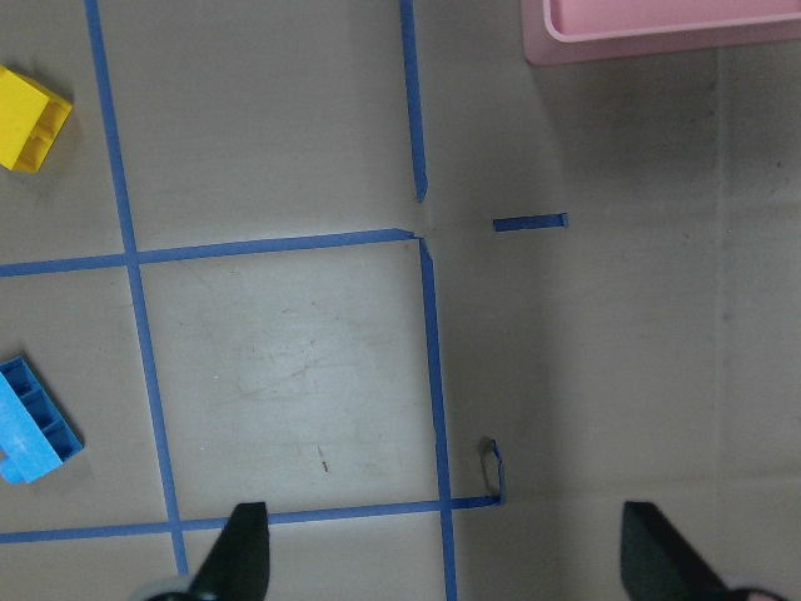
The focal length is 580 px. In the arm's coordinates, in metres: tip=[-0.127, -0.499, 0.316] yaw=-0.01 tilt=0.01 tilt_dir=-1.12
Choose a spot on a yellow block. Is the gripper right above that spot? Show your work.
Yellow block: pixel (34, 113)
Going straight down, the gripper lands at: (419, 323)
Gap right in the image ≈ -0.282 m
Gap up in the image ≈ 0.168 m
Image right, in the arm's axes = (cos(yaw), sin(yaw)) = (cos(-0.01), sin(-0.01)) = (1.000, -0.010)
Image up, in the arm's axes = (-sin(yaw), cos(yaw)) = (0.010, 1.000)
Move = gap right × image right + gap up × image up = -0.282 × (1.000, -0.010) + 0.168 × (0.010, 1.000) = (-0.280, 0.171) m
Target = tip + move = (-0.127, -0.499) + (-0.280, 0.171) = (-0.407, -0.328) m
Distance to move = √((-0.280)² + 0.171²) = 0.328 m
Lined up (within 0.02 m)? 0.328 ≥ 0.02, so no
